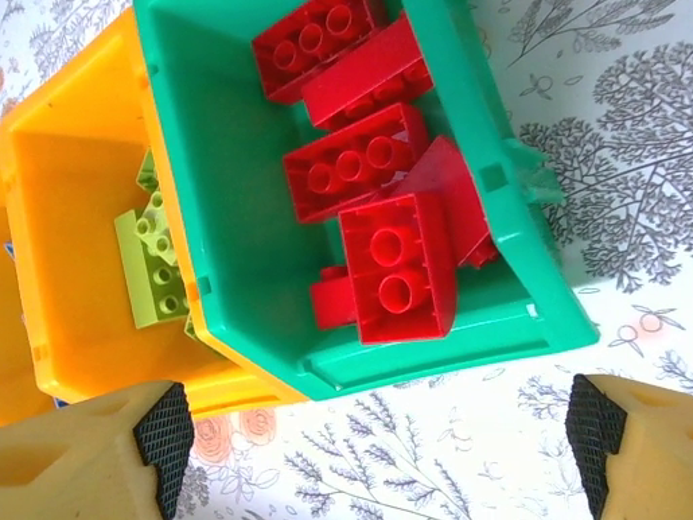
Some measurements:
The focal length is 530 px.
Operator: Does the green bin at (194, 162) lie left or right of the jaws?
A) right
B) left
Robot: B
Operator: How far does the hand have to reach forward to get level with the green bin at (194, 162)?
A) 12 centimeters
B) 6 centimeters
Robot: A
